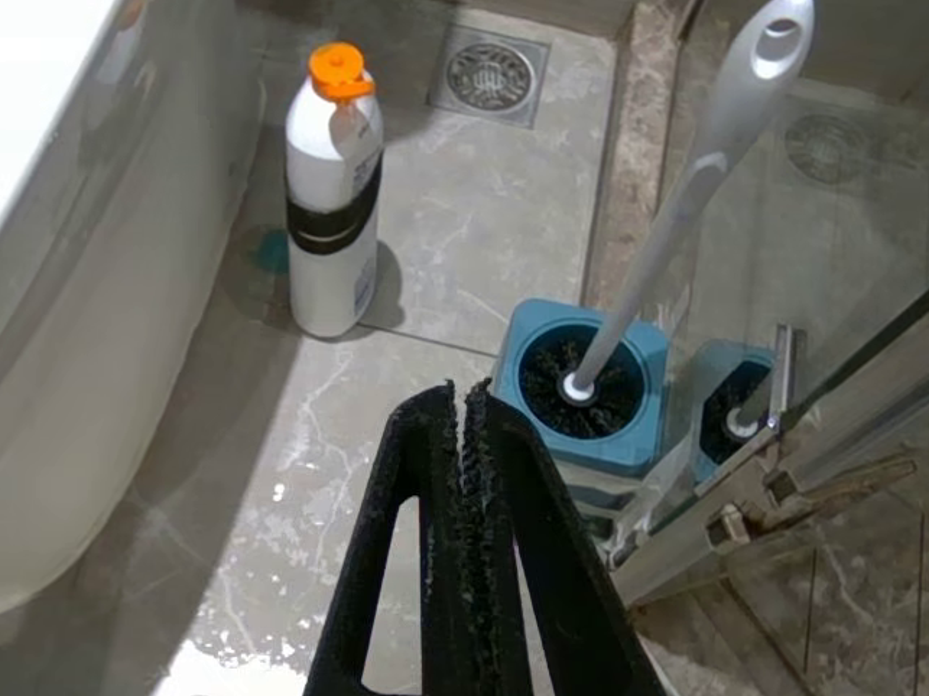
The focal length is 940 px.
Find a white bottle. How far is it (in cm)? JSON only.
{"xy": [335, 120], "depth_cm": 51.4}
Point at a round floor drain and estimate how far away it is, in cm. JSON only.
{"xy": [489, 70], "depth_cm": 82.8}
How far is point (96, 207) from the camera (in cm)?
41.4
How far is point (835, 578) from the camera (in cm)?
65.6
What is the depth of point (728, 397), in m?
0.440
